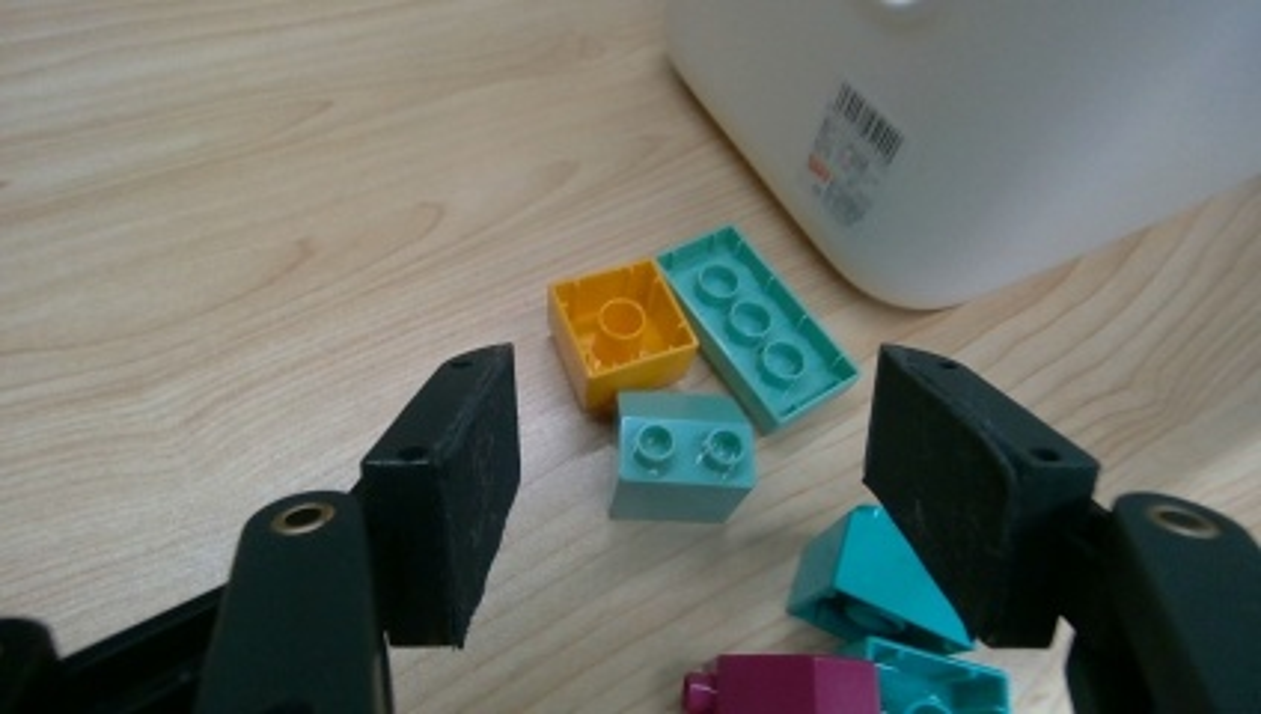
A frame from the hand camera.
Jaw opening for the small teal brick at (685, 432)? 3.1 centimeters
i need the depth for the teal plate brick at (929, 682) 14.1 centimeters
